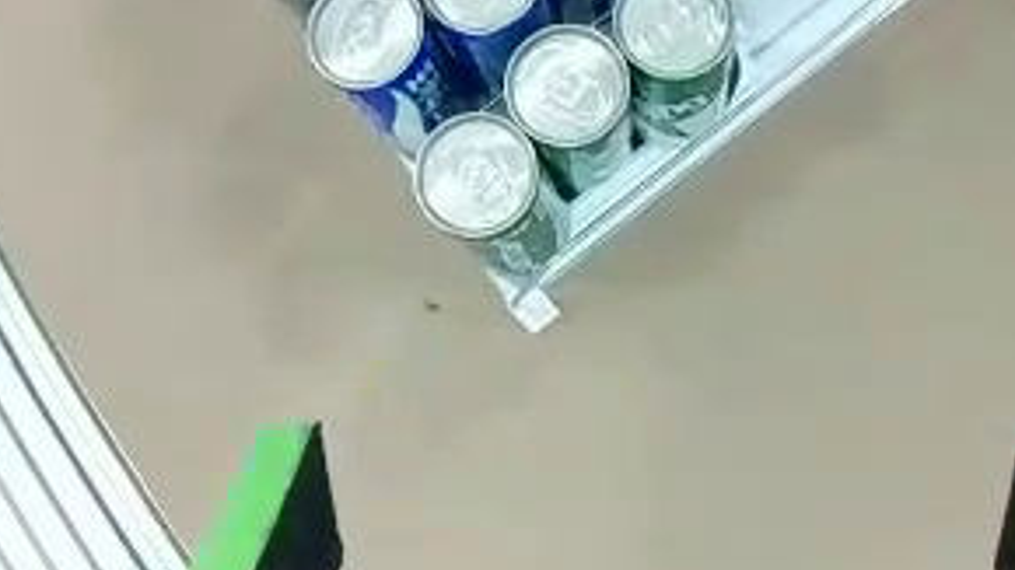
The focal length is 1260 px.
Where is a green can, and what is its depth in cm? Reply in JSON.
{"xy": [673, 12], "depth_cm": 52.8}
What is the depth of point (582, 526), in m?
0.609
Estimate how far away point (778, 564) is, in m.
0.600
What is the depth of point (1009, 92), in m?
0.653
